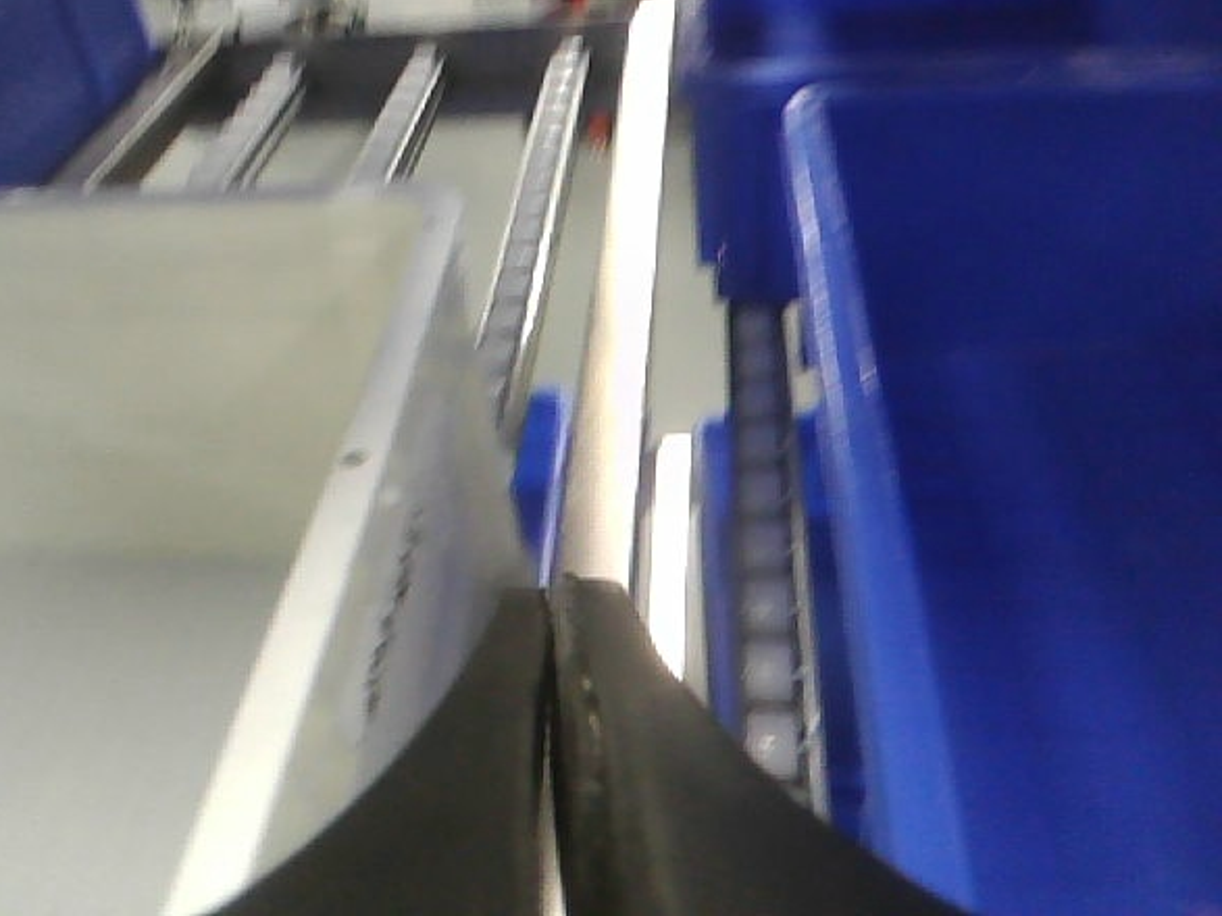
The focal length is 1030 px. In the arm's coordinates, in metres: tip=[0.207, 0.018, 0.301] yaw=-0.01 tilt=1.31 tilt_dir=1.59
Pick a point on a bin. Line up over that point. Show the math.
Bin: pixel (140, 396)
Spot straight below the gripper: below the image
Error right in the image ~ -0.195 m
Error up in the image ~ 0.285 m
Image right, in the arm's axes = (cos(yaw), sin(yaw)) = (cos(-0.01), sin(-0.01)) = (1.000, -0.010)
Image up, in the arm's axes = (-sin(yaw), cos(yaw)) = (0.010, 1.000)
Move = error right * image right + error up * image up = -0.195 * (1.000, -0.010) + 0.285 * (0.010, 1.000) = (-0.192, 0.287) m
Target = tip + move = (0.207, 0.018) + (-0.192, 0.287) = (0.015, 0.305) m
Length of the move = sqrt((-0.192)**2 + 0.287**2) = 0.345 m
Lined up before moving (within 0.02 m)? 0.345 >= 0.02, so no
